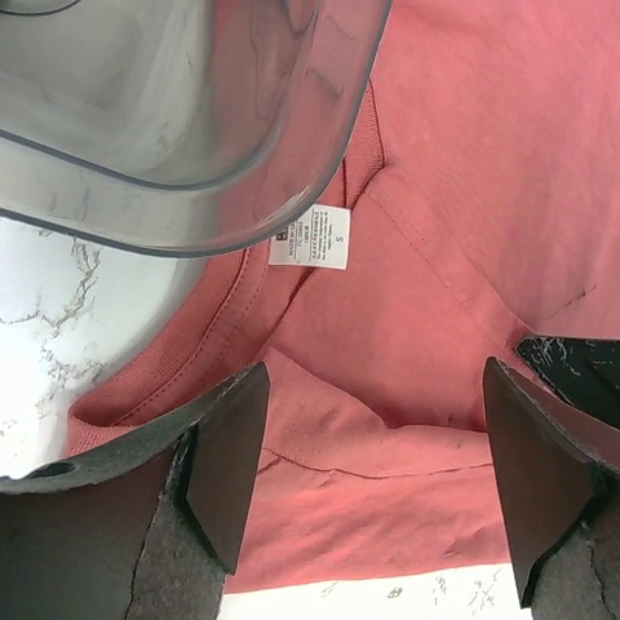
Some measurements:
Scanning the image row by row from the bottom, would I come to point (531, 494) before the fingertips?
yes
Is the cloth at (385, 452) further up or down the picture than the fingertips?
down
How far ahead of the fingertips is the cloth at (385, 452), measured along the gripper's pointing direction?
1.1 centimetres
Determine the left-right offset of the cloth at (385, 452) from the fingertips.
right: 0.4 centimetres
